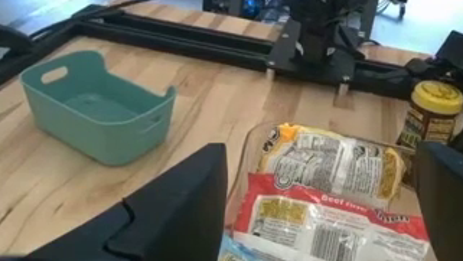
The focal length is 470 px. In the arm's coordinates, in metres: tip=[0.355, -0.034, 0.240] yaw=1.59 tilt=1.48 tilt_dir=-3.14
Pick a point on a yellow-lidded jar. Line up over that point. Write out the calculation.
Yellow-lidded jar: at (433, 117)
Where the gripper would land: below the picture
Error right in the picture ~ 0.164 m
Error up in the picture ~ 0.336 m
Picture right, in the arm's axes = (cos(yaw), sin(yaw)) = (cos(1.59), sin(1.59)) = (-0.019, 1.000)
Picture up, in the arm's axes = (-sin(yaw), cos(yaw)) = (-1.000, -0.019)
Move = error right * picture right + error up * picture up = 0.164 * (-0.019, 1.000) + 0.336 * (-1.000, -0.019) = (-0.339, 0.158) m
New position = tip + move = (0.355, -0.034) + (-0.339, 0.158) = (0.016, 0.124) m
Length of the move = sqrt((-0.339)**2 + 0.158**2) = 0.374 m
Lined up to begin with (within 0.02 m)? 0.374 >= 0.02, so no
